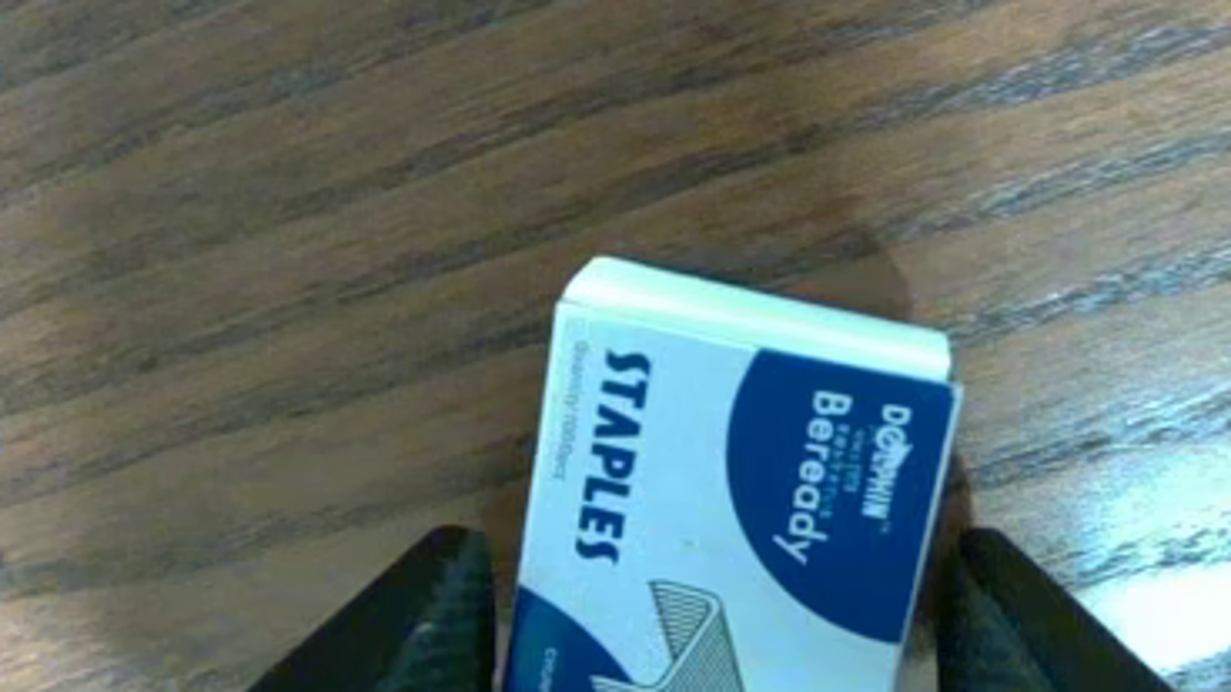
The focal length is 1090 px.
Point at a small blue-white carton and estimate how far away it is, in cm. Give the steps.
Pixel: (747, 406)
Edges: (528, 526), (915, 584)
Apparent size = √((915 - 528)² + (584 - 526)²) = 391 px
Actual size ≈ 3.0 cm
Depth = focal length · actual size / apparent size = 1090 · 3.0 / 391 = 8.4 cm
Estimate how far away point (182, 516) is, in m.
0.101
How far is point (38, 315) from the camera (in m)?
0.100
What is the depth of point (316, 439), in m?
0.099
